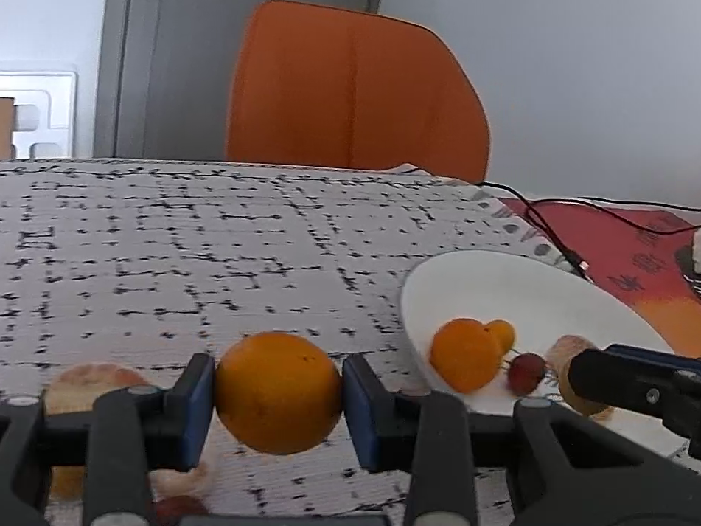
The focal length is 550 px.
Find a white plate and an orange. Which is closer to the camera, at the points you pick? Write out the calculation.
White plate: at (538, 298), depth ≈ 36.7 cm
Orange: at (276, 388), depth ≈ 12.6 cm
Depths: 12.6 < 36.7
Answer: orange
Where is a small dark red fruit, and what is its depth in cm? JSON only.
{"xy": [526, 371], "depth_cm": 28.8}
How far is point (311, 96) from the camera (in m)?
0.79
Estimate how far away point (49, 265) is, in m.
0.33
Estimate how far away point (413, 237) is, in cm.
45.9
